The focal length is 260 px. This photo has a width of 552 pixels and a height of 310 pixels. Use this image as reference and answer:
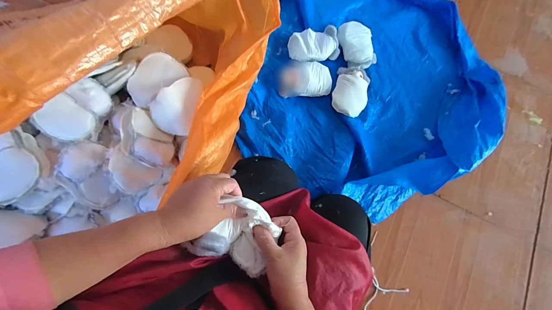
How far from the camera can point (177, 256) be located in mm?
380

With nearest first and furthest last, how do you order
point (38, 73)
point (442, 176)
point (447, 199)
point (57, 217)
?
point (38, 73)
point (57, 217)
point (442, 176)
point (447, 199)

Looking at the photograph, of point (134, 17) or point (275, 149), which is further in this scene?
point (275, 149)

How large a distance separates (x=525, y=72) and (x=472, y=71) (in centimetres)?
24.2

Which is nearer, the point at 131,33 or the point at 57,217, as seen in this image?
the point at 131,33

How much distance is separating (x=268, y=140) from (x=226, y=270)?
513mm

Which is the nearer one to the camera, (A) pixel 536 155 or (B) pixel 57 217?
(B) pixel 57 217

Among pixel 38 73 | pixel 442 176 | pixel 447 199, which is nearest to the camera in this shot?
pixel 38 73

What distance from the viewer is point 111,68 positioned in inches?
29.08

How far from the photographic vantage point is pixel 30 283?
267 millimetres

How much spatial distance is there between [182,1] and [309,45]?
0.542 m

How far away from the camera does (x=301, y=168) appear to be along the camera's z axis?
0.858m

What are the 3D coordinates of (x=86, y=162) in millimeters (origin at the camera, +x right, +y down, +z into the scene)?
(-474, 20, 661)

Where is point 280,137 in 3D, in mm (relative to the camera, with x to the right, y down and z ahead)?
(16, -59, 868)

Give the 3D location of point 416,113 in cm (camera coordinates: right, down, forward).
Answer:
(49.7, -14.6, 93.4)

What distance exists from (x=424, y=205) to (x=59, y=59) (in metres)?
0.962

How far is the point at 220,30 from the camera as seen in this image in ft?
2.985

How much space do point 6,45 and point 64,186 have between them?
0.414 meters

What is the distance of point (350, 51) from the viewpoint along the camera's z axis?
3.083 ft

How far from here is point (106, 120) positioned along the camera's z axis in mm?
745

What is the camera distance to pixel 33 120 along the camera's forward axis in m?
0.653

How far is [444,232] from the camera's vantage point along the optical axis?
82.5cm

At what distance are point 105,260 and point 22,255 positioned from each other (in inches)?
2.93
